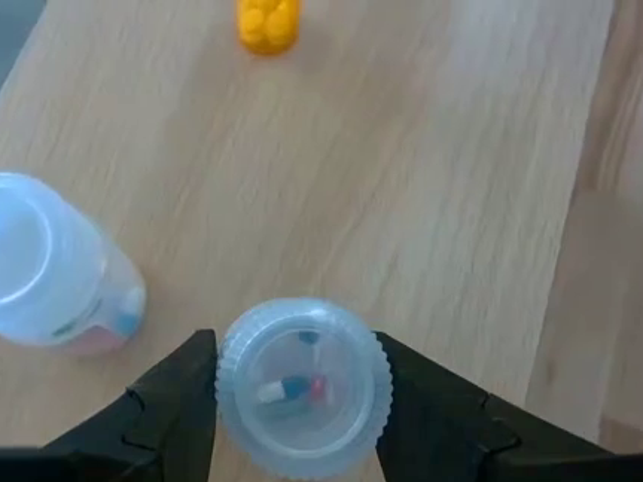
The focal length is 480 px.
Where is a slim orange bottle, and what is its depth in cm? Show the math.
Pixel: (259, 31)
Endpoints: (238, 27), (298, 27)
Size in pixels = 298 - 238 = 60 px
Real size ≈ 2.0 cm
Depth = focal length * real size / size in pixels = 480 * 2.0 / 60 = 16.0 cm
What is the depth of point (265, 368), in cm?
8.8
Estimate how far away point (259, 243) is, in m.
0.155
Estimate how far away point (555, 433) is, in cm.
6.4
